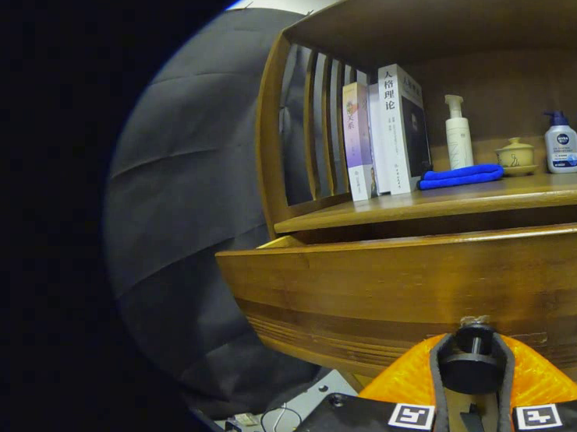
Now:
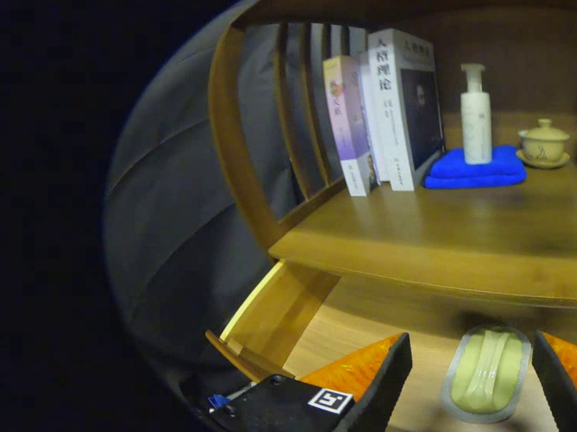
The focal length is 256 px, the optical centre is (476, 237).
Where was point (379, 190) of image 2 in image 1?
[378, 198]
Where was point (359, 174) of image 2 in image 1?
[363, 180]
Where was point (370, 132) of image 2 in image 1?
[374, 148]
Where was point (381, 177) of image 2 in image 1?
[381, 187]
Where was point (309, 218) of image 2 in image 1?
[316, 212]
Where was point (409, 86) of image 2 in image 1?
[407, 111]
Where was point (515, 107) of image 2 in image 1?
[488, 136]
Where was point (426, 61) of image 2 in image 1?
[417, 98]
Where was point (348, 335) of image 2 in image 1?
hidden
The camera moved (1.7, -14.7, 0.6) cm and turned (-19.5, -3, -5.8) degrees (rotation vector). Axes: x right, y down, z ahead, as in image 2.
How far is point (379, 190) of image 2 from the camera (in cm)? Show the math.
Match in image 1: (378, 198)
Lens distortion: too large to triangulate
Depth ~ 35.5 cm
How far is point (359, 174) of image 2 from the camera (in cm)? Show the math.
Match in image 1: (363, 180)
Lens distortion: too large to triangulate
Depth ~ 31.9 cm
